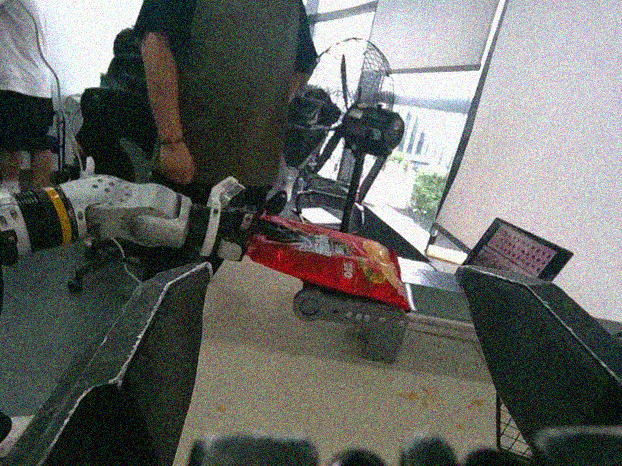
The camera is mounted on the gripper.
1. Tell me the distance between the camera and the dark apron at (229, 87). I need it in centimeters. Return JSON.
{"answer_cm": 94.1}
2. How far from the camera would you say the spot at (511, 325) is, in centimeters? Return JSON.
{"answer_cm": 8.1}
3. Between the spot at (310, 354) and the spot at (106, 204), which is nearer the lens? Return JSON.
{"answer": "spot at (106, 204)"}
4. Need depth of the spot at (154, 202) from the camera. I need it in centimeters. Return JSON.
{"answer_cm": 39.8}
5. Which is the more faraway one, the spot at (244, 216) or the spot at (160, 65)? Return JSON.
{"answer": "spot at (160, 65)"}
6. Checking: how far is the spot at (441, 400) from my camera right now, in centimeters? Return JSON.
{"answer_cm": 41.9}
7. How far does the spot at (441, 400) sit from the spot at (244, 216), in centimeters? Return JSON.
{"answer_cm": 29.8}
